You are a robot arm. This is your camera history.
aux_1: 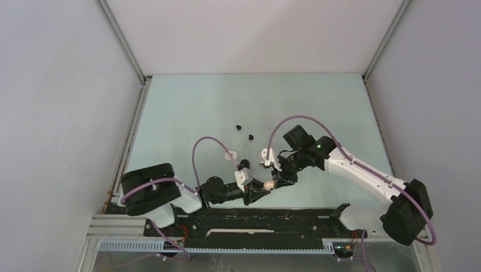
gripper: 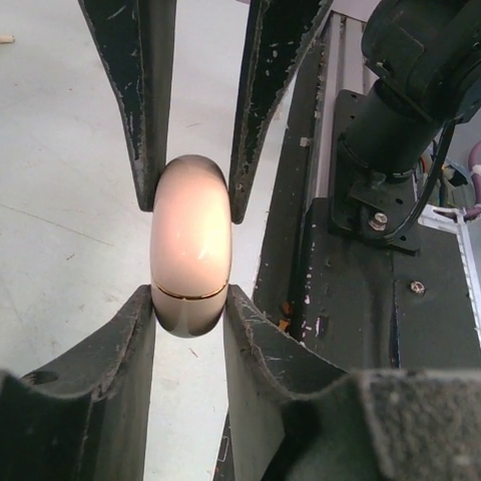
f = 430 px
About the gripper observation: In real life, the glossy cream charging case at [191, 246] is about 5.3 centimetres long.
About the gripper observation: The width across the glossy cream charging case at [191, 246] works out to 2.2 centimetres.
